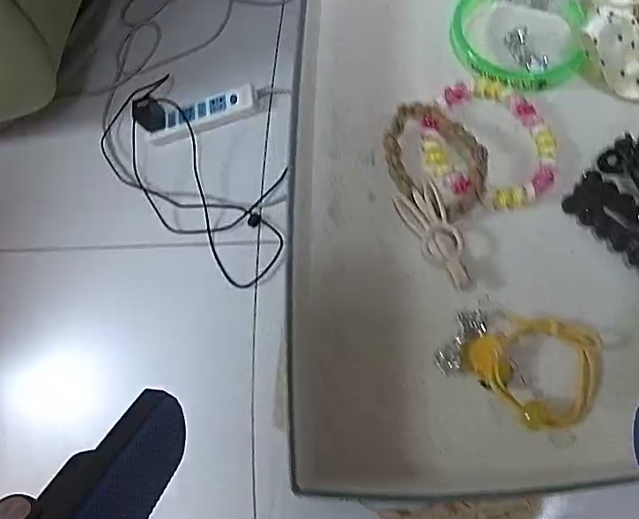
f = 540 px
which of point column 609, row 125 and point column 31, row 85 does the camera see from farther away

point column 31, row 85

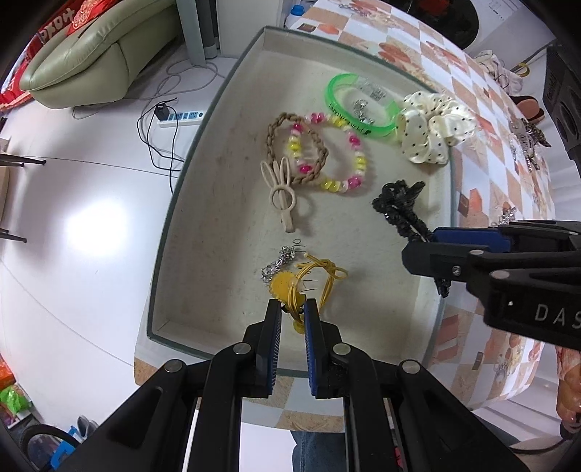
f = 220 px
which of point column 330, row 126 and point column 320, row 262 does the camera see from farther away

point column 330, row 126

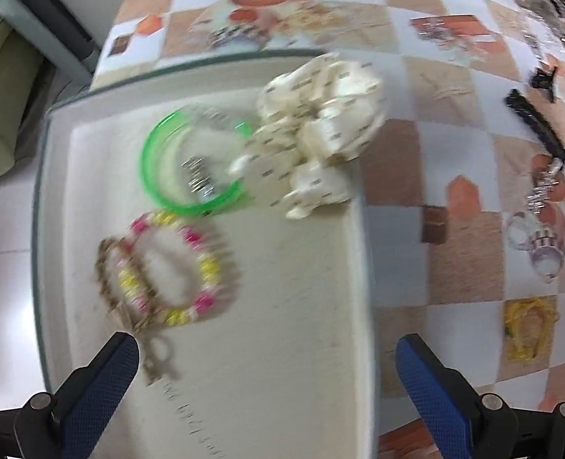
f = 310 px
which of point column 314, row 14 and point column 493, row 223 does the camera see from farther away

point column 314, row 14

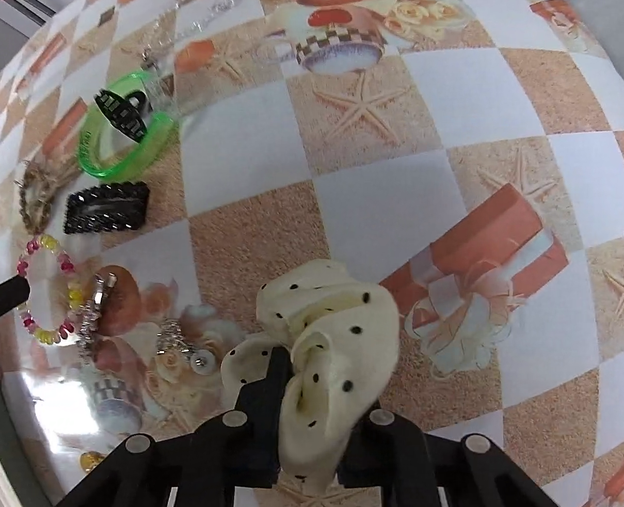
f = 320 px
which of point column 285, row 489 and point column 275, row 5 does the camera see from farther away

point column 275, row 5

